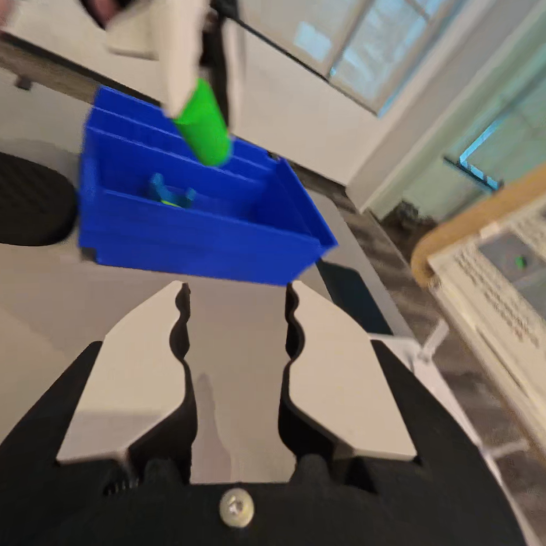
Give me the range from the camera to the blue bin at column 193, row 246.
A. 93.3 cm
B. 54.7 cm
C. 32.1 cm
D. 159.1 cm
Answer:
C.
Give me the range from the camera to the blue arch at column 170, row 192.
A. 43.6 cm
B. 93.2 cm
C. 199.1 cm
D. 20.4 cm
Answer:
A.
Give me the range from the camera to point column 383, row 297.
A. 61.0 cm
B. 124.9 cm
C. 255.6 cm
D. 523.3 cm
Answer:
A.
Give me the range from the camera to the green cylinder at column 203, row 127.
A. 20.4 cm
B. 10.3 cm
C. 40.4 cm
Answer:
A.
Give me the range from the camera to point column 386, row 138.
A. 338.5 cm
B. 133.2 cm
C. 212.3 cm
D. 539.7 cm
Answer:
A.
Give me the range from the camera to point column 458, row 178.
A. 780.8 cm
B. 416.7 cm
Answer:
B.
